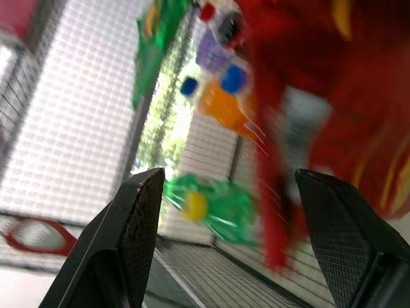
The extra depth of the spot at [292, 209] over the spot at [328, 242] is 2.6 cm.
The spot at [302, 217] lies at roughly 10.4 cm from the camera.
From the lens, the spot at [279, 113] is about 10.5 cm away.
